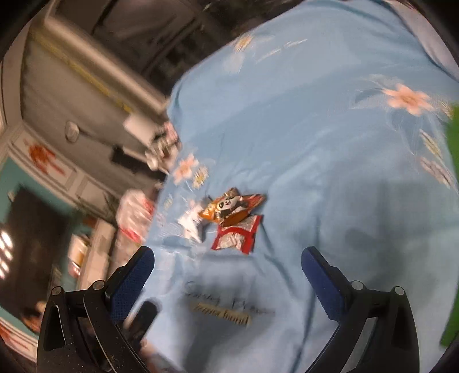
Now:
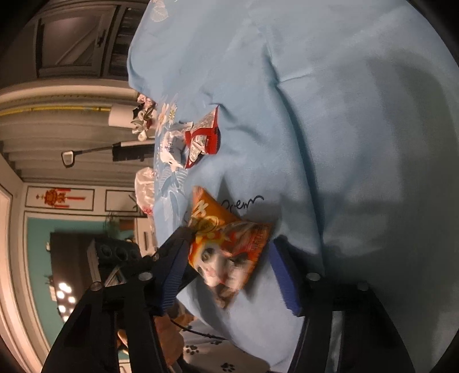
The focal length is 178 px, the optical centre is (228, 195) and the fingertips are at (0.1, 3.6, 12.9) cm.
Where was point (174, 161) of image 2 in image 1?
[195, 233]
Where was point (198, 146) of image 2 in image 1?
[233, 241]
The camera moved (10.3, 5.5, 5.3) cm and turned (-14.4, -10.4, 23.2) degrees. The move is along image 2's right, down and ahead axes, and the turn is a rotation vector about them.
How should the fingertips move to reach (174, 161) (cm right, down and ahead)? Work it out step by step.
Match in image 1: (195, 233)
Lens distortion: small
With the camera's turn undone = (195, 233) rotated by (14.4, 10.4, -23.2) degrees = (236, 192)
Shift in x = 236 - 174 = 62 px
Pixels from centre = 236 - 228 = 8 px
Depth = (focal length × move right - pixels from centre × move ahead) / shift = (178 × 10.3 - 8 × 5.3) / 62 = (1833.4 - 42.4) / 62 = 1791 / 62 = 28.9 cm
Right of the camera ≈ -9.1 cm
Down from the camera ≈ -5.9 cm
Offset = (right, down, depth) - fingertips = (-9.1, -5.9, 28.9) - (0.1, 3.6, 12.9) = (-9.2, -9.5, 16.0) cm
Between the fingers? no
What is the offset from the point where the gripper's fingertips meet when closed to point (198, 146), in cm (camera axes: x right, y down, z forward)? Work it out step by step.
Match in image 1: (233, 241)
Lens distortion: small
With the camera's turn undone = (233, 241) rotated by (14.4, 10.4, -23.2) degrees = (273, 185)
Shift in x = 273 - 198 = 75 px
Pixels from centre = 273 - 228 = 45 px
Depth = (focal length × move right - pixels from centre × move ahead) / shift = (178 × 10.3 - 45 × 5.3) / 75 = (1833.4 - 238.5) / 75 = 1594.9 / 75 = 21.3 cm
Right of the camera ≈ -3.7 cm
Down from the camera ≈ -6.2 cm
Offset = (right, down, depth) - fingertips = (-3.7, -6.2, 21.3) - (0.1, 3.6, 12.9) = (-3.8, -9.8, 8.4) cm
Between the fingers? no
